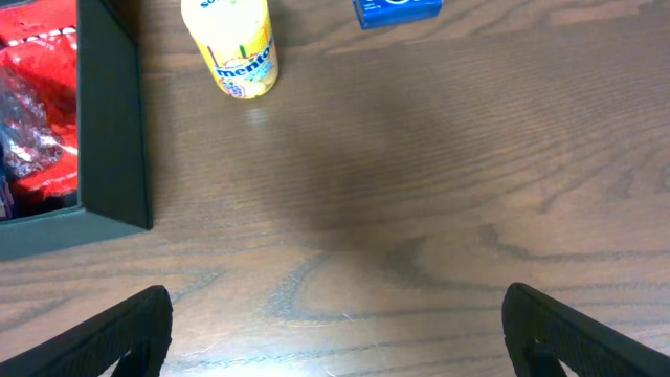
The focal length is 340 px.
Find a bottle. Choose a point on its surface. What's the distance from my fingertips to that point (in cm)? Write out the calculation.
Where the fingertips would meet: pixel (331, 311), depth ≈ 9.5 cm
Bottle: pixel (228, 26), depth ≈ 21.8 cm
Ahead = object depth − fingertip depth = 21.8 − 9.5 = 12.3 cm
Right of the fingertips ≈ -6.6 cm
Down from the fingertips ≈ -13.8 cm
Straight-line distance = √(ahead² + right² + down²) = √(12.3² + (-6.6)² + (-13.8)²) = 19.6 cm
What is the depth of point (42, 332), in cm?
24.2
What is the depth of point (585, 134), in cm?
29.7
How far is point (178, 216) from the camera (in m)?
0.268
